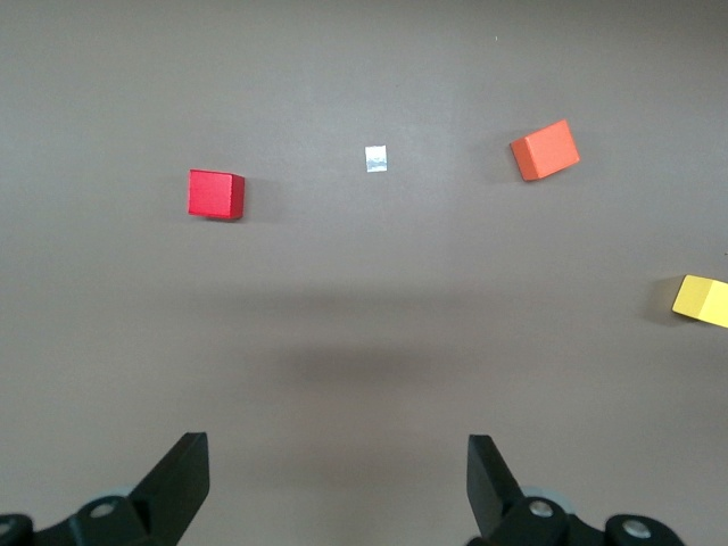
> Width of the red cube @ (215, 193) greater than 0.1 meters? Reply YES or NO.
NO
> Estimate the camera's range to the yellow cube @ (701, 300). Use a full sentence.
The estimated depth of the yellow cube @ (701, 300) from the camera is 52.4 centimeters.
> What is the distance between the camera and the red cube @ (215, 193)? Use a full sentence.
Measured from the camera, the red cube @ (215, 193) is 48.6 centimeters away.
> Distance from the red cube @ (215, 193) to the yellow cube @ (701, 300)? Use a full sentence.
A string stretched from the yellow cube @ (701, 300) to the red cube @ (215, 193) would measure 58.3 centimeters.
